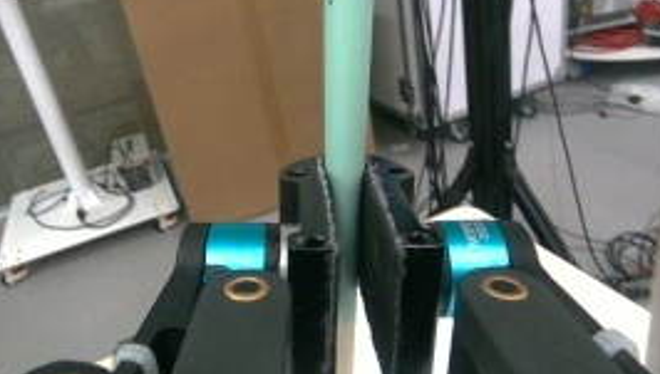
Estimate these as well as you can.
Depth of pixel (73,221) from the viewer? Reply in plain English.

That's 6.6 ft.

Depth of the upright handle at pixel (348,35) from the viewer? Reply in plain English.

That's 0.3 ft.

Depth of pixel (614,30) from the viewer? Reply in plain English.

That's 8.8 ft.

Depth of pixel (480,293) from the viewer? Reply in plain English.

That's 0.2 ft.

